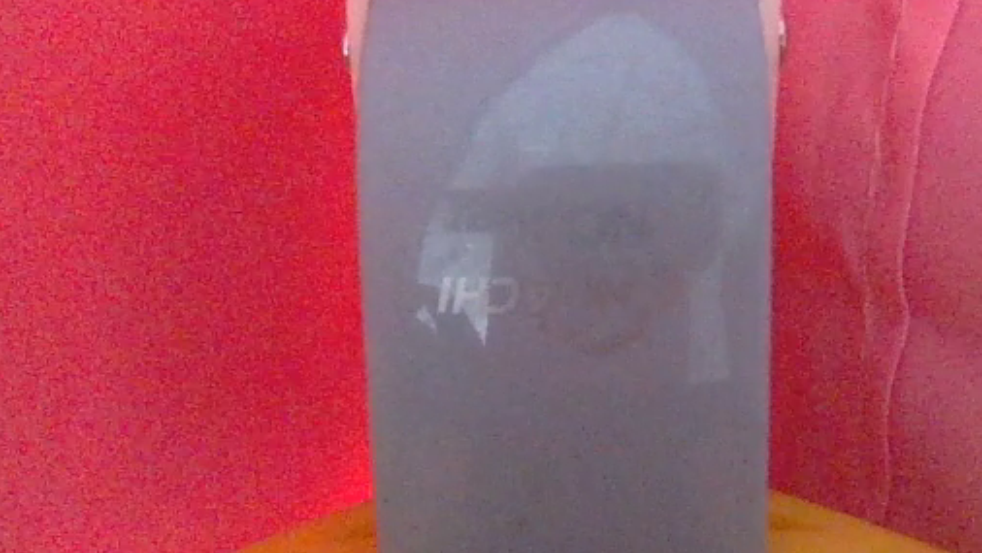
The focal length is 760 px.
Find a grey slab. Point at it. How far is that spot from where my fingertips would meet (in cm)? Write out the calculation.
Where the fingertips would meet: at (574, 526), depth: about 9.3 cm
Grey slab: at (563, 276), depth: about 5.9 cm
Forward = object depth - fingertip depth = 5.9 - 9.3 = -3.4 cm
Right of the fingertips: about -0.1 cm
Down from the fingertips: about -3.3 cm
Total distance = sqrt(forward^2 + right^2 + down^2) = sqrt((-3.4)^2 + (-0.1)^2 + (-3.3)^2) = 4.7 cm
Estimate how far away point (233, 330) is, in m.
0.138
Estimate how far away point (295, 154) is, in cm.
14.4
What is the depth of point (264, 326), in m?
0.141
